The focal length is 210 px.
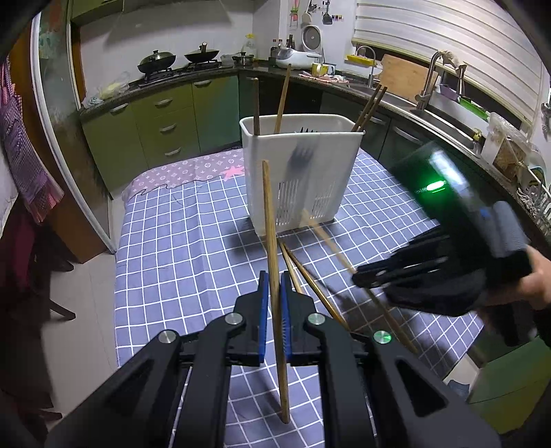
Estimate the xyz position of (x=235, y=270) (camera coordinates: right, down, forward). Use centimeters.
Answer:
(-5.0, 5.7, 26.8)

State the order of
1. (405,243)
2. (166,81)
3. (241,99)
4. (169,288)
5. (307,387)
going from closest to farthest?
(307,387) → (169,288) → (405,243) → (166,81) → (241,99)

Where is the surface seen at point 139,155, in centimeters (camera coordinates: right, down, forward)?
(-102.5, -54.1, 132.1)

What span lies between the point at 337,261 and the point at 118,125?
62.42 inches

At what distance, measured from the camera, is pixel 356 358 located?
0.199 feet

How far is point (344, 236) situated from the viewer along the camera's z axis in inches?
12.24

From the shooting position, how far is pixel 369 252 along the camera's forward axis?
0.957 feet

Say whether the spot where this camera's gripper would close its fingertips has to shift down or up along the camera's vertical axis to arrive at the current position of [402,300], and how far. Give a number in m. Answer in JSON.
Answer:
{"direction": "down", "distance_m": 0.020}

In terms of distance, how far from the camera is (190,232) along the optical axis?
1.003 ft

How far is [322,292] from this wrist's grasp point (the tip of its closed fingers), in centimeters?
14.3

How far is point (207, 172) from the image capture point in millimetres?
409

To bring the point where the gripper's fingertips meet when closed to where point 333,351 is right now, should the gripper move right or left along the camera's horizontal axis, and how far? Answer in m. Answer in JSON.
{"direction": "right", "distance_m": 0.020}

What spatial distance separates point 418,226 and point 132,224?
521 mm

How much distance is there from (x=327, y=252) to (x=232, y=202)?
0.578ft

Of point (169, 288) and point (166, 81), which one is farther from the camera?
point (166, 81)

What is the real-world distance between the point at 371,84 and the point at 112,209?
2035mm

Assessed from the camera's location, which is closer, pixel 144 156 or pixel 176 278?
pixel 176 278

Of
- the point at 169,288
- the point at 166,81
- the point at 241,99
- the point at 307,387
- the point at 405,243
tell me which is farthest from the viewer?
the point at 241,99

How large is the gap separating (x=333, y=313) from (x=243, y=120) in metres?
0.247

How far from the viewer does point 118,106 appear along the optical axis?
0.970 meters

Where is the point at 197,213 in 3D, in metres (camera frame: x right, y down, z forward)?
(-0.124, -0.021, 0.332)

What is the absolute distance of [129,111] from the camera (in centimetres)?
104.8

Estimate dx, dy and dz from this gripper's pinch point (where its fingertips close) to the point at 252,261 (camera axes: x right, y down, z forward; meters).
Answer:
(-0.028, 0.012, 0.147)

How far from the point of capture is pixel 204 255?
0.916ft

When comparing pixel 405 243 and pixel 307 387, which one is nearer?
pixel 307 387

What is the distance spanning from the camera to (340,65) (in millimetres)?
1173

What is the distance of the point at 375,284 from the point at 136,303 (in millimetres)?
284
